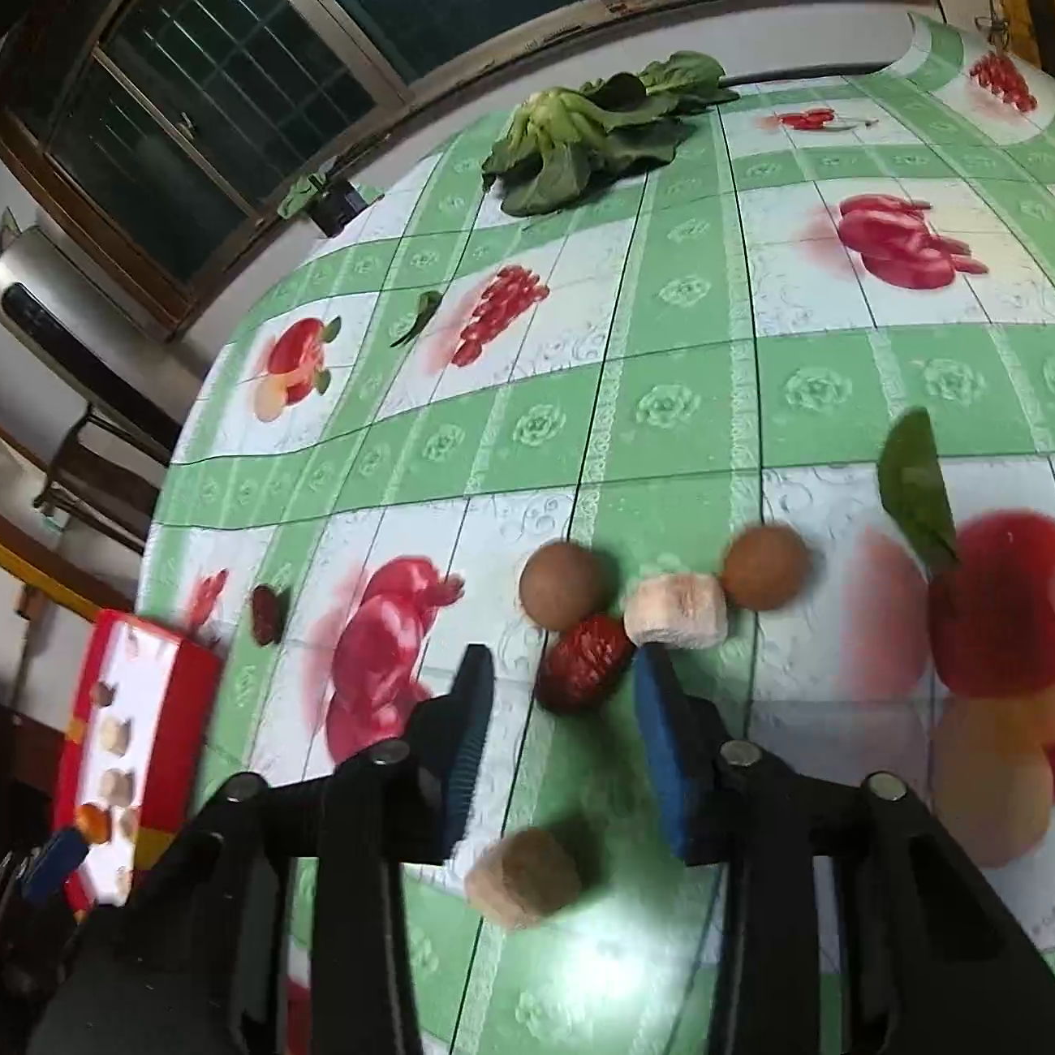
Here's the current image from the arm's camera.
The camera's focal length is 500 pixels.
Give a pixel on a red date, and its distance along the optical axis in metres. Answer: column 586, row 658, 0.12 metres
